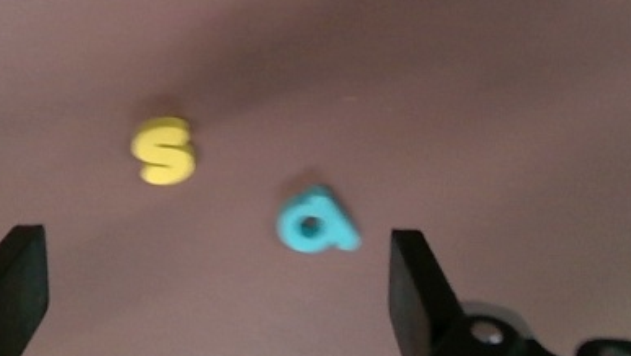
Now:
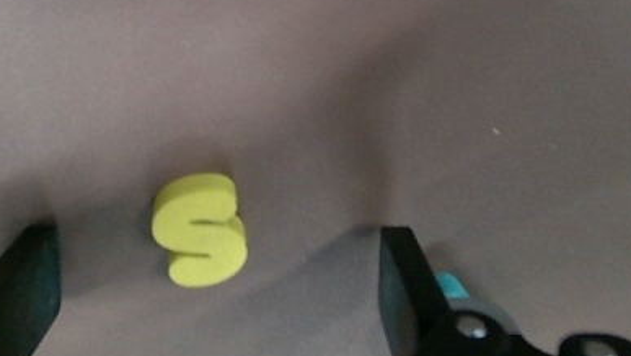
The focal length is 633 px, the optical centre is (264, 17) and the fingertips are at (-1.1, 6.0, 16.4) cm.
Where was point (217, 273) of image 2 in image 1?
[174, 177]
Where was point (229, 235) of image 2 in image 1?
[184, 155]
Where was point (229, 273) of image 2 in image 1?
[182, 178]
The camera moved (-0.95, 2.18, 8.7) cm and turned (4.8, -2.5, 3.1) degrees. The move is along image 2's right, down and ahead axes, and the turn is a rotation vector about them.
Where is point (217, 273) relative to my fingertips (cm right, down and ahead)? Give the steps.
In image 1: (174, 177)
Lens distortion: small
Without the rotation = (174, 177) rotated by (-4.8, 2.5, -3.1) degrees = (210, 238)
Shift in y = 238 - 273 = -35 px
Pixels from centre = 238 - 17 = 221 px
Depth = (focal length · move down - pixels from centre · move ahead) / shift = (633 · 2.18 - 221 · 8.7) / (-35) = (1379.94 - 1922.7) / (-35) = -542.76 / (-35) = 15.5 cm
Right of the camera = (x - centre x) · depth / focal length = (217 - 264) · 15.5 / 633 = -1.2 cm
Down from the camera = (y - centre y) · depth / focal length = (273 - 17) · 15.5 / 633 = 6.3 cm
Offset = (right, down, depth) - fingertips = (-1.2, 6.3, 15.5) - (-1.1, 6.0, 16.4) = (-0.1, 0.3, -0.9) cm
Between the fingers? yes
